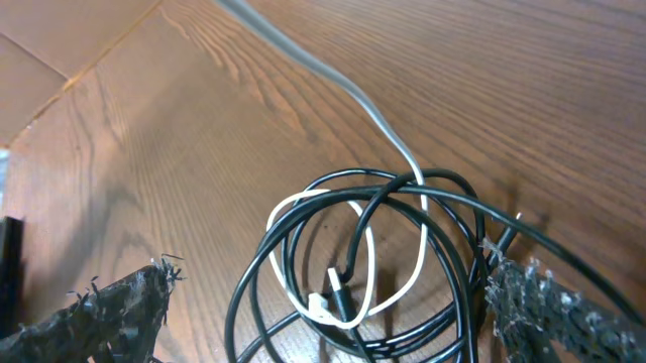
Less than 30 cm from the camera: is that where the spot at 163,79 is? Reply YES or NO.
NO.
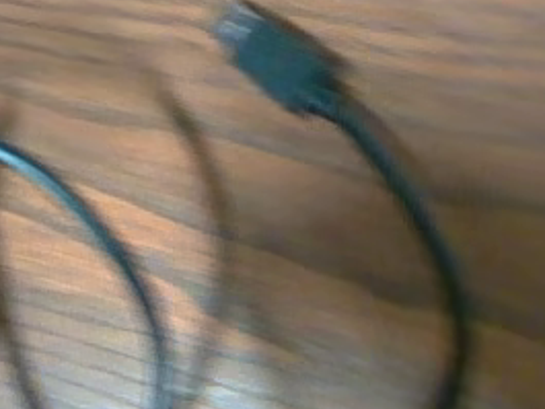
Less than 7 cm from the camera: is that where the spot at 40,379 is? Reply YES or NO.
NO.
